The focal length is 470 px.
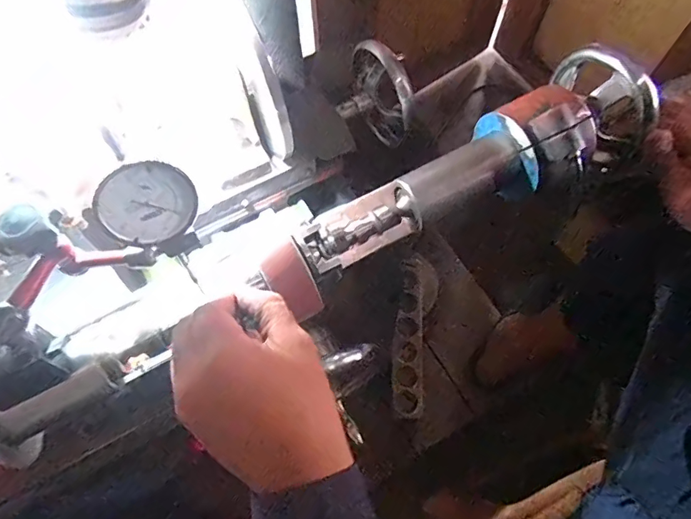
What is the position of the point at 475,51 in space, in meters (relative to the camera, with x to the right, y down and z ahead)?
(0.437, -0.699, 1.568)

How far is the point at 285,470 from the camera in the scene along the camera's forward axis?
0.839 ft

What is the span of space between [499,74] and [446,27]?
0.768 ft

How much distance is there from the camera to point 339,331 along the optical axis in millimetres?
876

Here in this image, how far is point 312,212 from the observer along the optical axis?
23.06 inches

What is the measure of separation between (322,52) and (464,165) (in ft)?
1.988

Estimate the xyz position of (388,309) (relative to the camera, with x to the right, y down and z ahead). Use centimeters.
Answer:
(8.4, 9.6, 89.9)

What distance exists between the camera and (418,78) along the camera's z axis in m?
1.717

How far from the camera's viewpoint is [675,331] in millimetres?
484

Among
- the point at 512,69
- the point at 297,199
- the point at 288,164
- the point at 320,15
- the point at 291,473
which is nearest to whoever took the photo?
the point at 291,473

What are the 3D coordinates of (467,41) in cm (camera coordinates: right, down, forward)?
(40.2, -71.7, 153.2)

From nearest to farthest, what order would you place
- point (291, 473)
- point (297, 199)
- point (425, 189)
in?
point (291, 473)
point (425, 189)
point (297, 199)

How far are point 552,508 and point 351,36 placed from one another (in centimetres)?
78.8

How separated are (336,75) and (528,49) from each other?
0.906 metres

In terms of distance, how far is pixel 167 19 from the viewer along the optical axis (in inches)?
23.37

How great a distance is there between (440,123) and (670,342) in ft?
3.727

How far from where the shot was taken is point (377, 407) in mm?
879

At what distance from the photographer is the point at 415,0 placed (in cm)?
143.3

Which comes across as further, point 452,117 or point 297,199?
point 452,117

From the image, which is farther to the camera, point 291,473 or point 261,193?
point 261,193

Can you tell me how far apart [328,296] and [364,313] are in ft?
0.250

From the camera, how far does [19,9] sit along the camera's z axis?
476mm

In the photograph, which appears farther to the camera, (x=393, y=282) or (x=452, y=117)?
(x=452, y=117)
